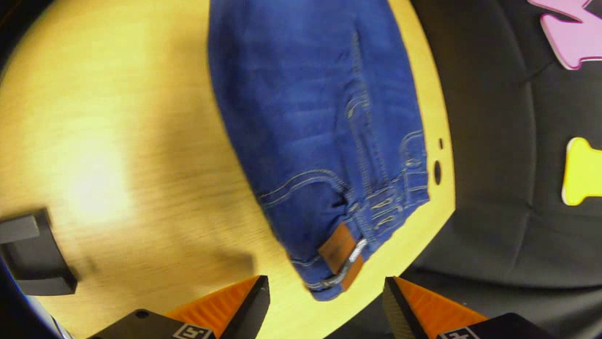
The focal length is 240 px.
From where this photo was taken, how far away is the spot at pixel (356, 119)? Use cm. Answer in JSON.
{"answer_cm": 24.1}
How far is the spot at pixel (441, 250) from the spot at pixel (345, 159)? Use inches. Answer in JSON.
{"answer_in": 24.8}
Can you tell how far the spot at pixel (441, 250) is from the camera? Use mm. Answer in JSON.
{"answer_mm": 604}
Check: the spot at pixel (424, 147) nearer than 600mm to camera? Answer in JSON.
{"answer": true}
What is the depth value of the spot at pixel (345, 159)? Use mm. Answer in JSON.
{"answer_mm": 224}
